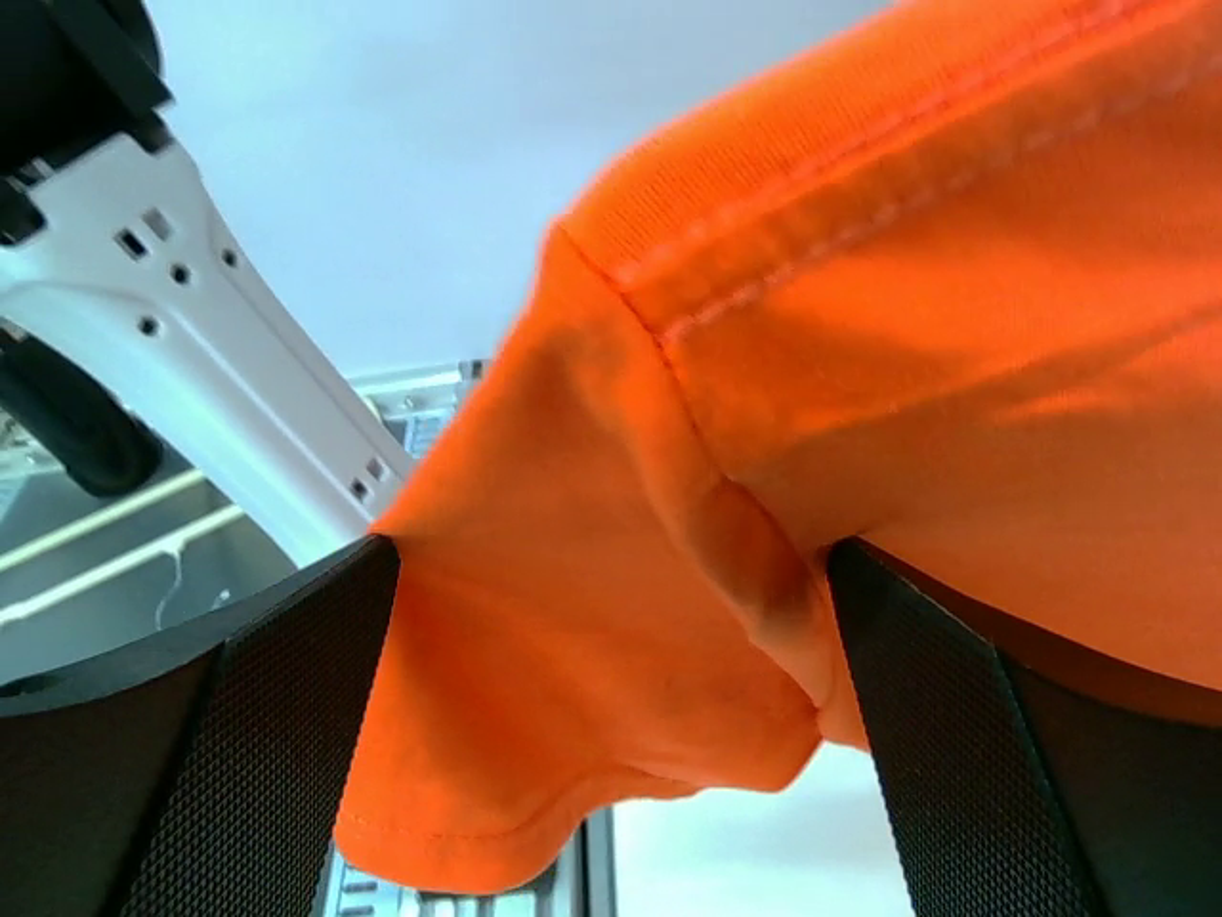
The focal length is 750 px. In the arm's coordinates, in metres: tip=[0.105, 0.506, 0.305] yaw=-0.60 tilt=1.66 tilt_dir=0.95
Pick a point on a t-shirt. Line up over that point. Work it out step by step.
T-shirt: pixel (892, 300)
Spot straight below the gripper: (613, 547)
Offset right in the image ≈ 0.049 m
Offset up in the image ≈ -0.002 m
Image right, in the arm's axes = (cos(yaw), sin(yaw)) = (cos(-0.60), sin(-0.60)) = (0.825, -0.565)
Image up, in the arm's axes = (-sin(yaw), cos(yaw)) = (0.565, 0.825)
Move = offset right * image right + offset up * image up = 0.049 * (0.825, -0.565) + (-0.002) * (0.565, 0.825) = (0.039, -0.029) m
Target = tip + move = (0.105, 0.506) + (0.039, -0.029) = (0.144, 0.477) m
Length of the move = sqrt(0.039^2 + (-0.029)^2) = 0.049 m
Lined up to begin with (within 0.02 m)? 0.049 >= 0.02, so no
